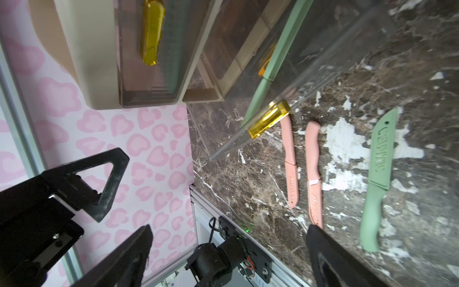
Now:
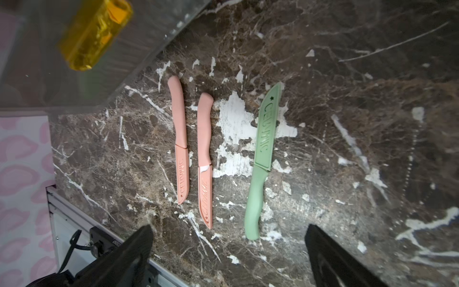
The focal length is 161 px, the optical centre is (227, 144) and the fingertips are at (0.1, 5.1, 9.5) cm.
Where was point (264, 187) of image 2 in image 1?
[382, 204]
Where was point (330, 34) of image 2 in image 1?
out of view
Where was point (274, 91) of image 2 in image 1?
[390, 116]
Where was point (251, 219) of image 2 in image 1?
[368, 233]
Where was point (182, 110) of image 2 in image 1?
[290, 135]
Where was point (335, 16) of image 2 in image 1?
out of view
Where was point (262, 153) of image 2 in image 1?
[378, 173]
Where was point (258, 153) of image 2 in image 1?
[373, 172]
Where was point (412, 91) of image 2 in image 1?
out of view
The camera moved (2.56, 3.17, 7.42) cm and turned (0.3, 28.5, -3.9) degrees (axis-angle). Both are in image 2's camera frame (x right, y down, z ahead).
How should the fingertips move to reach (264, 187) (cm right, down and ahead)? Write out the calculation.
Match in image 1: (382, 204)
Lens distortion: small
With the camera's turn undone = (382, 204) rotated by (-0.3, -28.5, 3.9) degrees = (269, 195)
Shift in y = 195 - 187 = 8 px, too small to triangulate
Depth ≈ 18.9 cm
Right of the camera ≈ 4.3 cm
Down from the camera ≈ 4.7 cm
From the fingertips = (right, down, depth) - fingertips = (4.3, 4.7, 18.9) - (0.1, 5.1, 9.5) = (4.2, -0.4, 9.4) cm
Between the fingers? no
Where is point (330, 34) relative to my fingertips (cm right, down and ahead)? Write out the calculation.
Match in image 1: out of view, so can't triangulate
Depth ≈ 14.3 cm
Right of the camera ≈ 9.2 cm
Down from the camera ≈ -9.1 cm
From the fingertips = (right, down, depth) - fingertips = (9.2, -9.1, 14.3) - (0.1, 5.1, 9.5) = (9.1, -14.2, 4.8) cm
Between the fingers? no
